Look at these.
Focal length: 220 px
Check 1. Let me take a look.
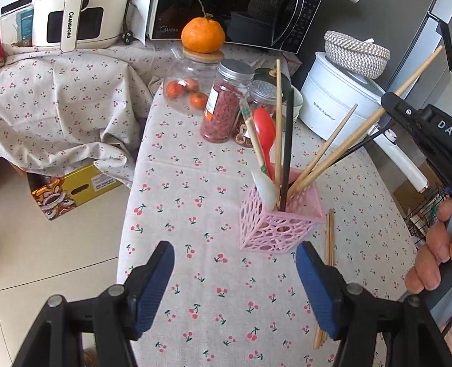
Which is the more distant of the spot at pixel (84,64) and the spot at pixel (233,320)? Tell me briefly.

Farther: the spot at pixel (84,64)

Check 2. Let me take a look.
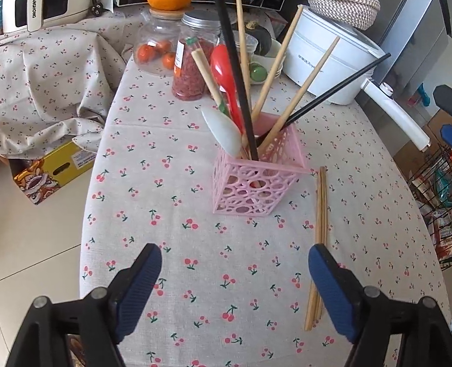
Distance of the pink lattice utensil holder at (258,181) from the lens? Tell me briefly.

I'd say 21.1 centimeters.

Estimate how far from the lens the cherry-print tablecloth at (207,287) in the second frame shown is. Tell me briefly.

It's 21.0 centimeters away.

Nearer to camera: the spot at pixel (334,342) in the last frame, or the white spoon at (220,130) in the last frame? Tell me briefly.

The white spoon at (220,130) in the last frame.

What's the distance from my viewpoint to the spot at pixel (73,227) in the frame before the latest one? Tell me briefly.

Estimated at 52.9 centimeters.

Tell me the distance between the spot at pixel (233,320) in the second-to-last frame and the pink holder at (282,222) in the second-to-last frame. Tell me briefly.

approx 13.1 centimeters

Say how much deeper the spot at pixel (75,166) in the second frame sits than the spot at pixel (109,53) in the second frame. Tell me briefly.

by 13.8 centimeters

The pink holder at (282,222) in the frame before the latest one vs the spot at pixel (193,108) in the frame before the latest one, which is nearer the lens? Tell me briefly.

Going with the pink holder at (282,222) in the frame before the latest one.

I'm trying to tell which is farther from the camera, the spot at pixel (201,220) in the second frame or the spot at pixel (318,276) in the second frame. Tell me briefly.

The spot at pixel (201,220) in the second frame lies farther out.

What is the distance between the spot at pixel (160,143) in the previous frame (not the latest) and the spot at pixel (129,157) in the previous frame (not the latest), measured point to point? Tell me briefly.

That's roughly 23.4 centimeters.

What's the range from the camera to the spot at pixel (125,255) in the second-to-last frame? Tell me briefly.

24.7 centimeters.

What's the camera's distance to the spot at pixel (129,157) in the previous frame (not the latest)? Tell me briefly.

Maybe 55.5 centimeters.

